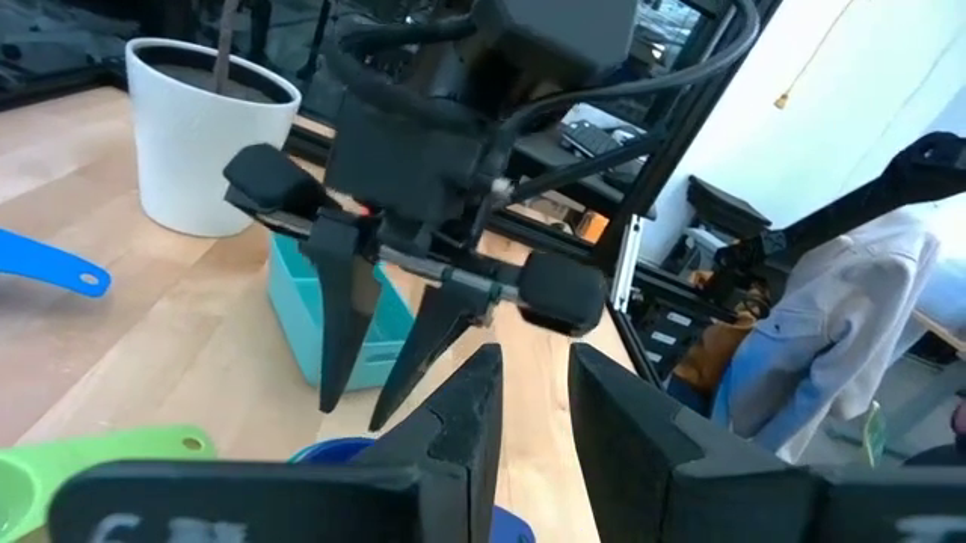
**If the aim is to nudge the dark blue handle at column 35, row 261 so it ends up nearer the blue cup at column 320, row 451, should the gripper contact the dark blue handle at column 35, row 261 on its right or left side from the camera's perspective?**
left

**If a marble started at the blue cup at column 320, row 451 and rolled straight toward the right edge of the photo, would it cross the photo's centre line?**
yes

**If a printer prints this photo starting from its top edge, which of the blue cup at column 320, row 451 or the dark blue handle at column 35, row 261 gets printed first?**
the dark blue handle

**To centre the dark blue handle at column 35, row 261 in the frame, would a right or left pan of the camera help?**
left

**Turn the image a quarter turn anticlockwise: which of the dark blue handle at column 35, row 261 or the blue cup at column 320, row 451 is then nearer the left-hand edge?**
the dark blue handle

